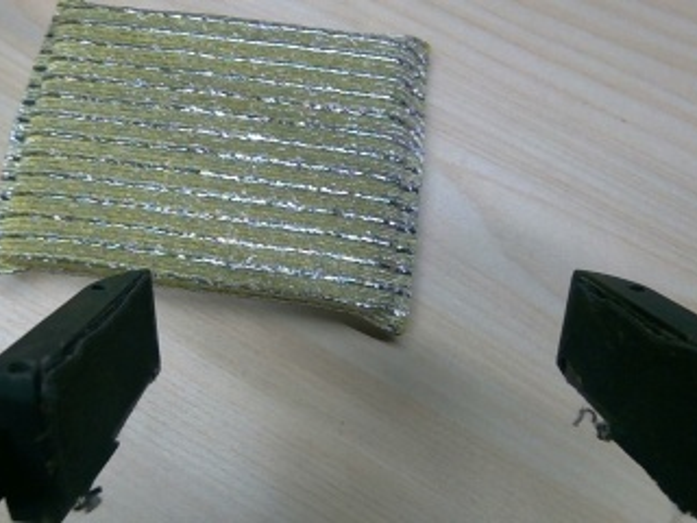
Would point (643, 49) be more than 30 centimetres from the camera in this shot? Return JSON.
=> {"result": false}
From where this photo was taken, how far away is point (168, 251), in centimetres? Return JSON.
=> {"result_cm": 13.7}
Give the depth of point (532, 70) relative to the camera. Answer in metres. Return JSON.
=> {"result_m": 0.164}
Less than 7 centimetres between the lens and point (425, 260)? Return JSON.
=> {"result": false}
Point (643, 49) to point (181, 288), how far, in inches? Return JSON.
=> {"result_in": 6.8}
